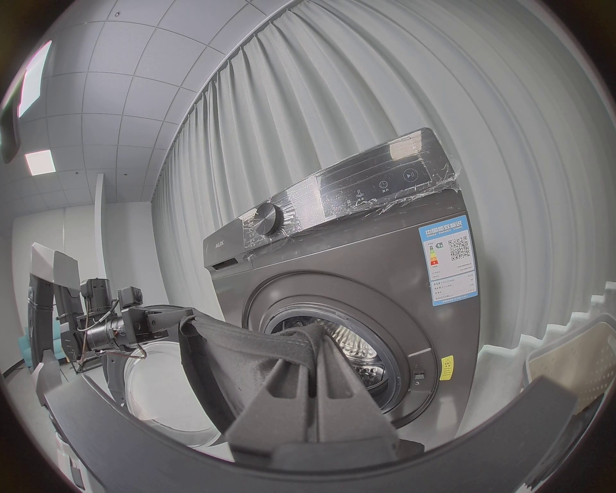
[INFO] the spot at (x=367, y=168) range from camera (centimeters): 21.2
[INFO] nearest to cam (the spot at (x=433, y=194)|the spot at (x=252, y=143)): spot at (x=433, y=194)
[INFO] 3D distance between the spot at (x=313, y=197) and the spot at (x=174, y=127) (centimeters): 297.2
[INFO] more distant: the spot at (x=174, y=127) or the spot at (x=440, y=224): spot at (x=174, y=127)
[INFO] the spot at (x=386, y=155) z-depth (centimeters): 19.9
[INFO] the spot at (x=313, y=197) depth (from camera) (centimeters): 25.6
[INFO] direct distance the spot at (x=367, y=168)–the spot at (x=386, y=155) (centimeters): 3.2
